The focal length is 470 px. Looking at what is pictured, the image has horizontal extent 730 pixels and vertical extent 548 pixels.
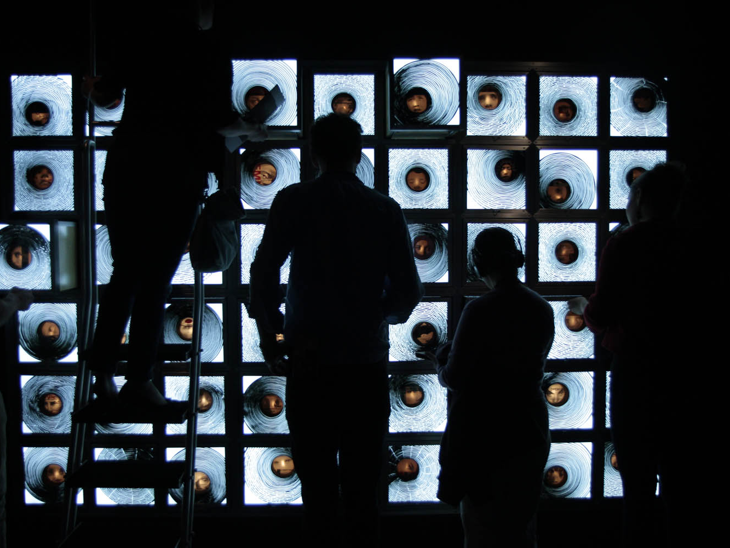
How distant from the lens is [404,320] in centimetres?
146

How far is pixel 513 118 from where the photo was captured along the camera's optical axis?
214 cm

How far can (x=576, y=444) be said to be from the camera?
2.21m

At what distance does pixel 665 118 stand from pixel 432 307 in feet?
4.55

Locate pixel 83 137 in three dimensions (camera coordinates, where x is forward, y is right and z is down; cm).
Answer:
(200, -123, -59)

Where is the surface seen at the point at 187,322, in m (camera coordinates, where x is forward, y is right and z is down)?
(2.04, -0.78, 0.21)

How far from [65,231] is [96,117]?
493 mm

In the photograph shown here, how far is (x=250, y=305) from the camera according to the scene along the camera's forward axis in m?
1.37

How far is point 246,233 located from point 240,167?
0.29 m

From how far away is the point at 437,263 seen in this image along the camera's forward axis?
6.91 feet

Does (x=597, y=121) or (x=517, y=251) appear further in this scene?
(x=597, y=121)

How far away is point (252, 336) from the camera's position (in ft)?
6.81

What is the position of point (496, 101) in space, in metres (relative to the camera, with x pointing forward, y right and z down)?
(2.15, 0.60, -0.78)

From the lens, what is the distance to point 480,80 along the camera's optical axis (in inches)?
84.3

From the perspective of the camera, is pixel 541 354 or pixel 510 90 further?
pixel 510 90

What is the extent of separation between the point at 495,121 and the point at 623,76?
2.04 feet

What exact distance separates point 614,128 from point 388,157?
1.06 metres

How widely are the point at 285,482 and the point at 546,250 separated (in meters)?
1.59

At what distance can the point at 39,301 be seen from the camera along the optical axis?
79.4 inches

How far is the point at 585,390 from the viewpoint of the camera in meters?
2.21

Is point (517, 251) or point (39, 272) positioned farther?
point (39, 272)
